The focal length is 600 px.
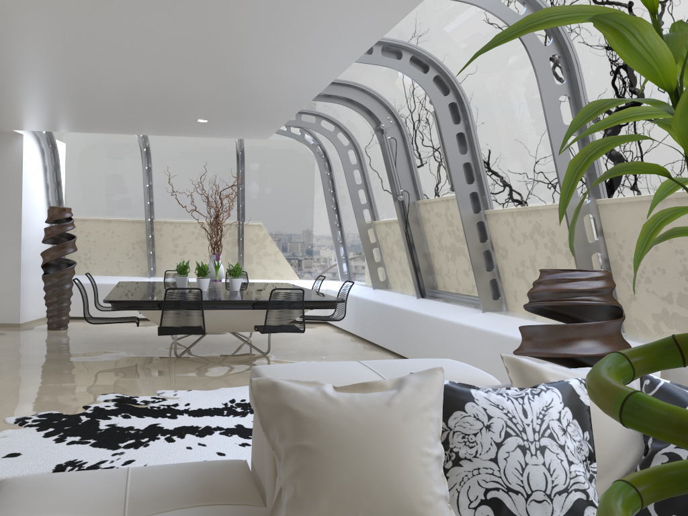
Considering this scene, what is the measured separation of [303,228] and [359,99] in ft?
12.7

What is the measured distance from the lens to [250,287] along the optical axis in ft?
26.6

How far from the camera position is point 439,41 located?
530 cm

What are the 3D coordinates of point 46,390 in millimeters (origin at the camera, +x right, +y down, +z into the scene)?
(-2618, 1169, 5248)

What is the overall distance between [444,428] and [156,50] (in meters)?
4.19

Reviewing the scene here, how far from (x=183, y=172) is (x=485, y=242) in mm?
6017

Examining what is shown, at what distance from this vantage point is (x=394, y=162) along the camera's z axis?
7.16m

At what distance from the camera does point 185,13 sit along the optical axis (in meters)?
4.07

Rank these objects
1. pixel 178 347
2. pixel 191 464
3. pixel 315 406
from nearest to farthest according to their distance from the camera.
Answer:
1. pixel 315 406
2. pixel 191 464
3. pixel 178 347

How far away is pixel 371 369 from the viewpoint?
2.38 m

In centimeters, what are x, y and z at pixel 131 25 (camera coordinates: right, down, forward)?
(-154, -169, 432)

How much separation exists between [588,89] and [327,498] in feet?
12.2

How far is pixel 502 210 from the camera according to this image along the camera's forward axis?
5528mm

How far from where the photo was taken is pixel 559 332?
11.2 ft

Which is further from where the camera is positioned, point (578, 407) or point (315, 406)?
point (578, 407)

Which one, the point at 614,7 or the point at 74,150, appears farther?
the point at 74,150

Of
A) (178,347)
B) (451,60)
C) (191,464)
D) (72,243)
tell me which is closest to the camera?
(191,464)

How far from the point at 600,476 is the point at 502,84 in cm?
394

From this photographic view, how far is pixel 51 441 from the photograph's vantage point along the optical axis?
390 cm

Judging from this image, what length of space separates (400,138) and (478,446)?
579cm

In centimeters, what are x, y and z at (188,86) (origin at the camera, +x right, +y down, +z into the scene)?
(-155, -172, 596)

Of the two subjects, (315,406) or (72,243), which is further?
(72,243)

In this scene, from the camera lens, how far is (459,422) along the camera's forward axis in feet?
5.92
